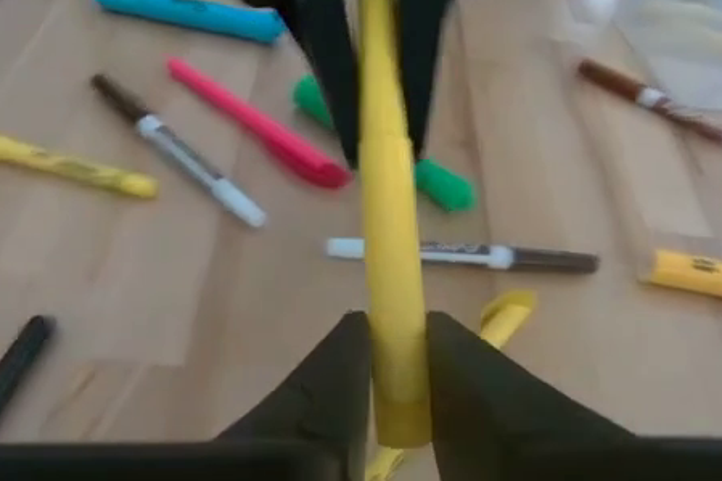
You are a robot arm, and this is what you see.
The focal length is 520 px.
Operator: Are my fingertips within 400 millimeters of the pink marker at pixel column 307, row 161? (Y/N)
Robot: Y
Operator: Are my fingertips within 70 millimeters of the green marker at pixel column 443, row 185? (Y/N)
Robot: N
